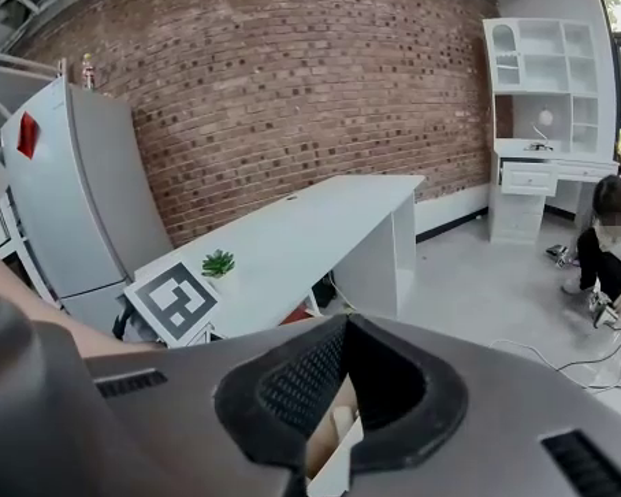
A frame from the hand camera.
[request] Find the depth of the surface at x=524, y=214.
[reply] approx. 1.0 m
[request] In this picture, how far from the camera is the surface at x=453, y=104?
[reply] approx. 1.2 m
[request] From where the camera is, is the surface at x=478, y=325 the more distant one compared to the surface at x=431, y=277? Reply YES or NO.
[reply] NO
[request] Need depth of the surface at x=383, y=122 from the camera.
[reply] approx. 1.2 m
